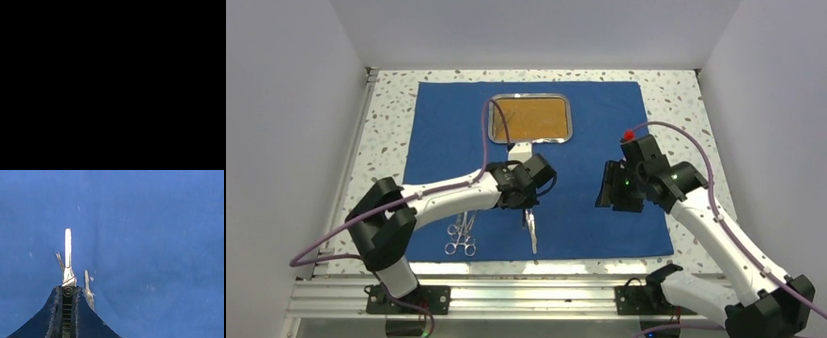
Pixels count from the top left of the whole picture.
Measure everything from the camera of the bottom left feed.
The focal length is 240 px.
1. Along the viewing direction, how far away is the slim silver instrument at pixel (67, 247)?
A) 608mm
B) 101mm
C) 184mm
D) 335mm
C) 184mm
2. how much further back is point (170, 292) compared to point (18, 181)
A) 14mm
B) 57mm
C) 115mm
D) 28mm
B) 57mm
3. Tell me the distance from the viewpoint to point (75, 210).
A) 179mm
B) 283mm
C) 702mm
D) 445mm
A) 179mm
4. Can you estimate how far the slim silver instrument at pixel (67, 247) is from point (75, 210)?
A) 15mm
B) 30mm
B) 30mm
5. Range to point (28, 231)?
A) 175mm
B) 349mm
A) 175mm
6. From where the camera sits, does point (182, 250) lie nearer than point (22, 191)?
A) Yes
B) No
B) No
7. What depth would a depth sensor at the camera report for point (135, 199)?
A) 189mm
B) 381mm
C) 1557mm
D) 770mm
A) 189mm
